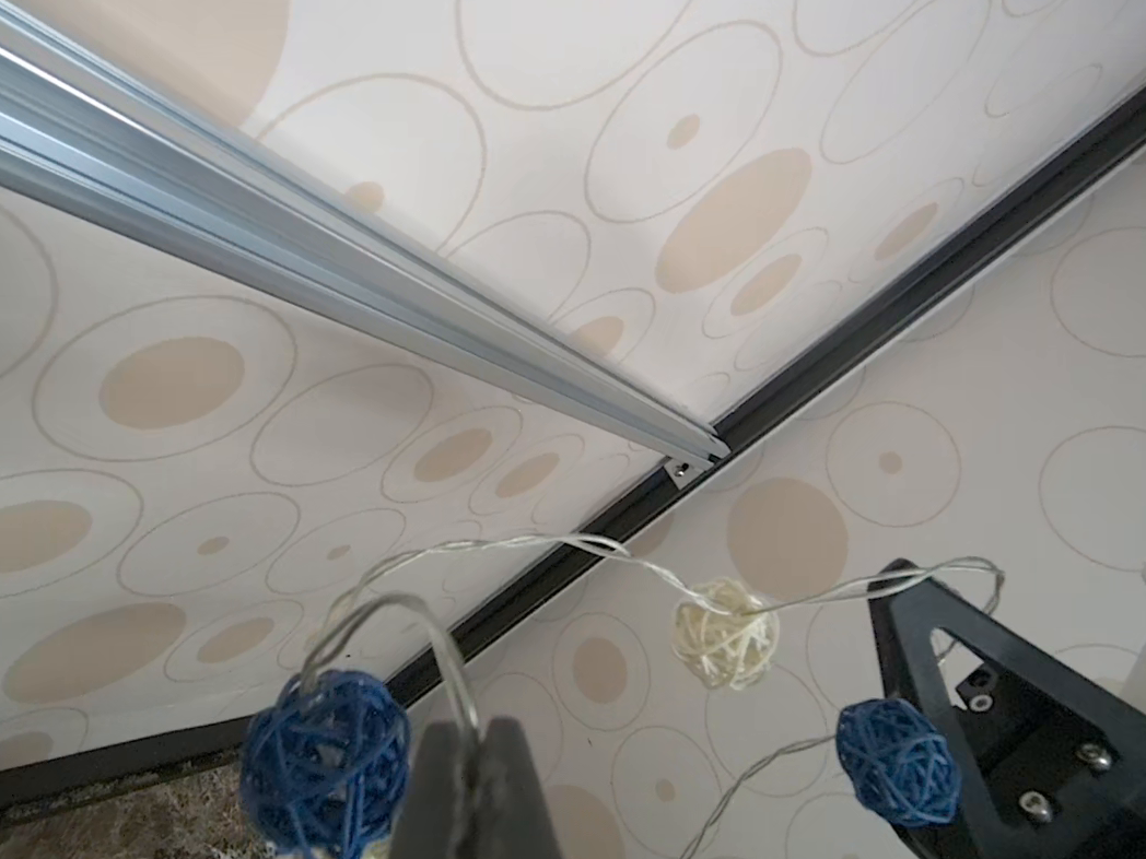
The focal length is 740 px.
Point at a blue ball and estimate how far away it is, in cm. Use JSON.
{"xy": [896, 761], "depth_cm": 18.8}
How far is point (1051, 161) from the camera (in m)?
0.628
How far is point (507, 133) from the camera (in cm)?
28.8
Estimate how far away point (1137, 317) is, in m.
0.594
